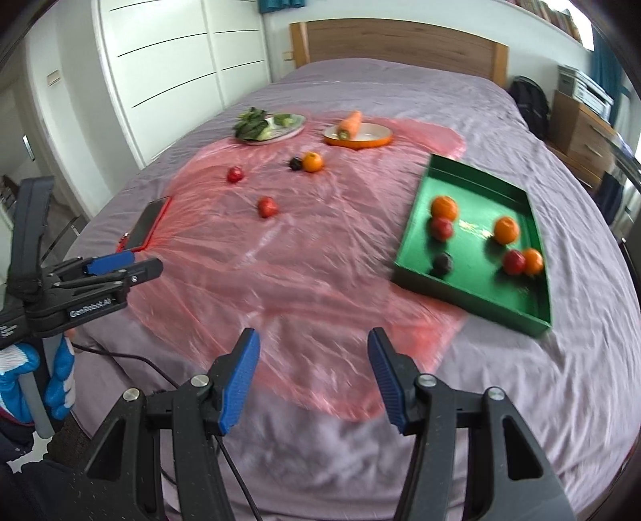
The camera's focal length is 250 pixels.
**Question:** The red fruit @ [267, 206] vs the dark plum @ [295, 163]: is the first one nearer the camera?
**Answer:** Yes

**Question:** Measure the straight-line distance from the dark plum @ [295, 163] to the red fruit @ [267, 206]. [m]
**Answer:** Just about 0.143 metres.

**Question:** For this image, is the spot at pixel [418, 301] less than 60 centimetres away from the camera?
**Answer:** Yes

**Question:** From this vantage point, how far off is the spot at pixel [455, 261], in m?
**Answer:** Approximately 0.281 metres.

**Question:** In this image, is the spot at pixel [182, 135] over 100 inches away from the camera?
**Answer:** No

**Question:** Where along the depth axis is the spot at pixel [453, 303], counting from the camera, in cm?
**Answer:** I'd say 24.0 centimetres.

